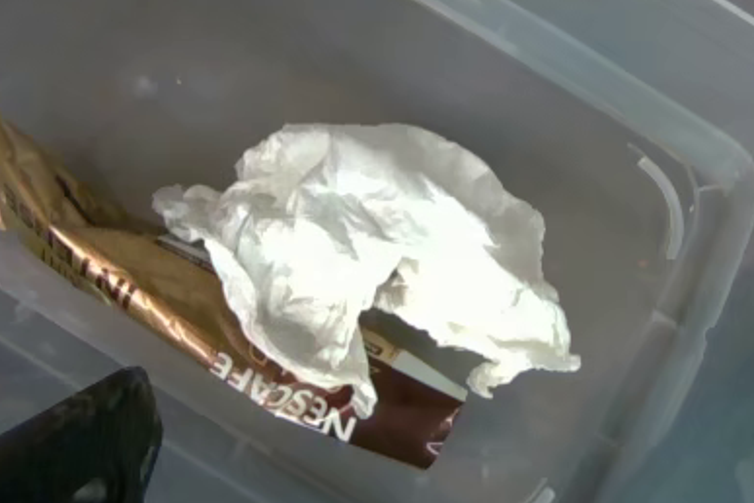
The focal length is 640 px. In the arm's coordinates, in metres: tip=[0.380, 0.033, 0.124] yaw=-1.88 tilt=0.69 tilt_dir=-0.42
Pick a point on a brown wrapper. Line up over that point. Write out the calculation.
Brown wrapper: at (12, 192)
Going straight down, the gripper lands at: (437, 358)
Gap right in the image ≈ -0.127 m
Gap up in the image ≈ 0.047 m
Image right, in the arm's axes = (cos(yaw), sin(yaw)) = (cos(-1.88), sin(-1.88)) = (-0.304, -0.953)
Image up, in the arm's axes = (-sin(yaw), cos(yaw)) = (0.953, -0.304)
Move = gap right × image right + gap up × image up = -0.127 × (-0.304, -0.953) + 0.047 × (0.953, -0.304) = (0.083, 0.107) m
Goal = tip + move = (0.380, 0.033) + (0.083, 0.107) = (0.463, 0.140) m
Distance to move = √(0.083² + 0.107²) = 0.135 m
Lined up before the move (within 0.02 m)? 0.135 ≥ 0.02, so no
